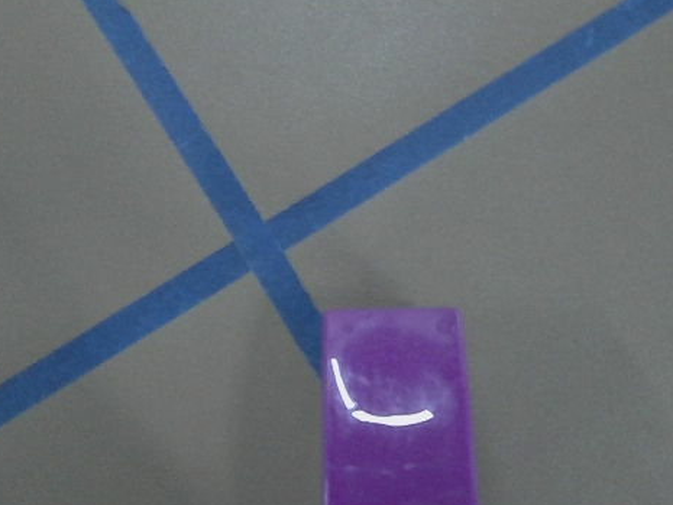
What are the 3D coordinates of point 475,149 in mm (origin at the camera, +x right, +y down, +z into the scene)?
(39, -28, 187)

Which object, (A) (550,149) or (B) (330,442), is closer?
(B) (330,442)

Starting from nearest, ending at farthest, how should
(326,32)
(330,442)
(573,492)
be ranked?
(330,442), (573,492), (326,32)

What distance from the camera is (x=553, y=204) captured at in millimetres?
184

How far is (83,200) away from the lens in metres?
0.191

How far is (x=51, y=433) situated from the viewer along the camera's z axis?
0.599 feet

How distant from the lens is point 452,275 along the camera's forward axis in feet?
0.599

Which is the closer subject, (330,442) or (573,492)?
(330,442)

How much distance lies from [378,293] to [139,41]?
0.327 feet

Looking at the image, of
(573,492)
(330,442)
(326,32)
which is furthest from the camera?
(326,32)

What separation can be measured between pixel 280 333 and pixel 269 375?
0.038ft

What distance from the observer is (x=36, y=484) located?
18.1 centimetres

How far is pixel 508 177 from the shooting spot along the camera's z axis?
0.185m

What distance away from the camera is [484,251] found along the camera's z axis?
0.183 meters

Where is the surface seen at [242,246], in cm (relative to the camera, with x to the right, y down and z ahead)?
(-2.6, -0.2, 18.7)

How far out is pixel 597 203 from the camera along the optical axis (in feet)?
0.600

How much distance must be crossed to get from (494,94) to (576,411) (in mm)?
89

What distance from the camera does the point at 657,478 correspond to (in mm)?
172

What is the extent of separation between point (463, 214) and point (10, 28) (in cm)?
14.1

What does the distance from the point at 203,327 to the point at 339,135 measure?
0.065 meters

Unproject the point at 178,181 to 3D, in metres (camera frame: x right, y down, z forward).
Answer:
(-0.044, -0.020, 0.190)

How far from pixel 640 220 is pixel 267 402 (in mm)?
113
